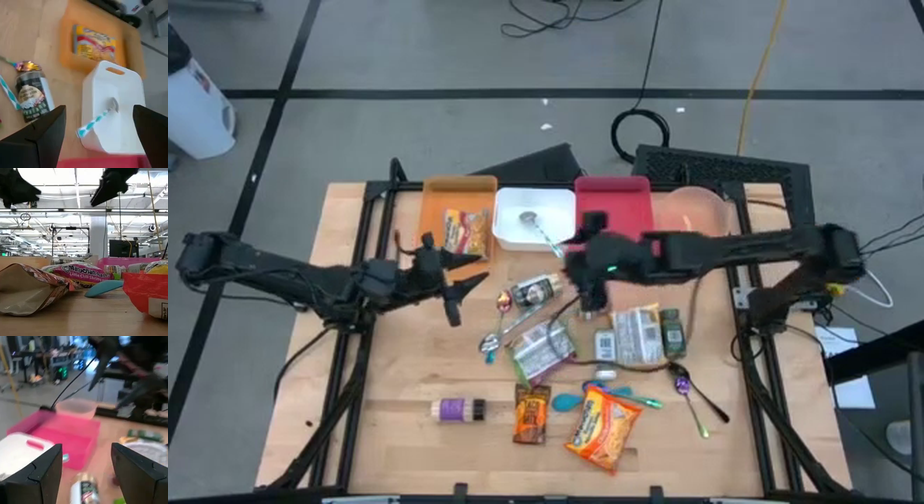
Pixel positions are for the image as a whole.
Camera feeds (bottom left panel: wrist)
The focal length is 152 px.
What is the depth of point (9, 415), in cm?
267.3
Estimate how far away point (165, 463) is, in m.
0.372
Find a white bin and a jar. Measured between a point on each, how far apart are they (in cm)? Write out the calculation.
White bin: at (1, 458), depth ≈ 37.3 cm
Jar: at (81, 492), depth ≈ 27.6 cm
Offset across the image ≈ 19.7 cm
Depth offset = 37.3 − 27.6 = 9.7 cm
Distance = √(offset across the image² + depth offset²) = √(19.7² + 9.7²) = 22.0 cm
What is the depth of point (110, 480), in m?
0.368
